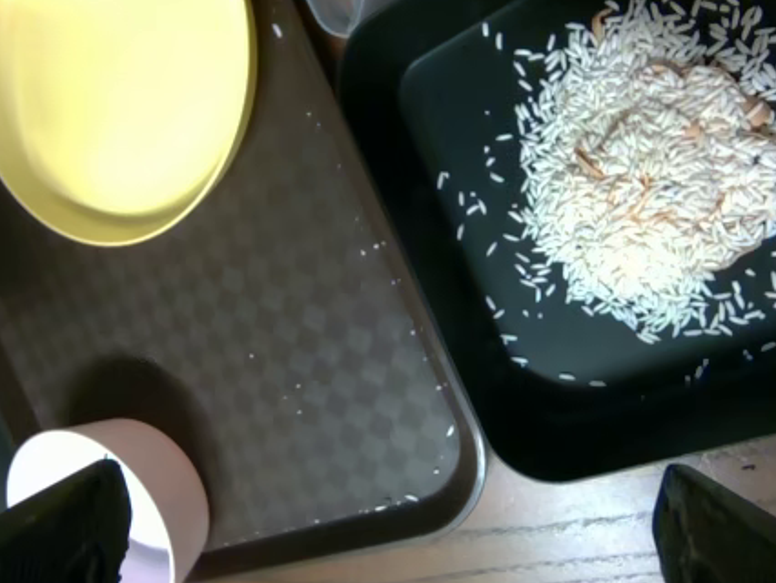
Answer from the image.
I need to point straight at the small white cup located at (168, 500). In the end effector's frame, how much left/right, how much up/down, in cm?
Left: 11.5 centimeters, then down: 15.5 centimeters
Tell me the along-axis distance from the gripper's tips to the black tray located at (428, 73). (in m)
0.193 meters
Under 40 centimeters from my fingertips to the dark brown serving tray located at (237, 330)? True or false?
True
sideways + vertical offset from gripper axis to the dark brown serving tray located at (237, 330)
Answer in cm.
Left: 7.8 centimeters, then down: 7.3 centimeters
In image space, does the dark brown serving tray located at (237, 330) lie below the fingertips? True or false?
False
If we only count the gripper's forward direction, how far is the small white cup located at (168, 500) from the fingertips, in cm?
16.7 centimeters
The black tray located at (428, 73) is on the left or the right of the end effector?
Right
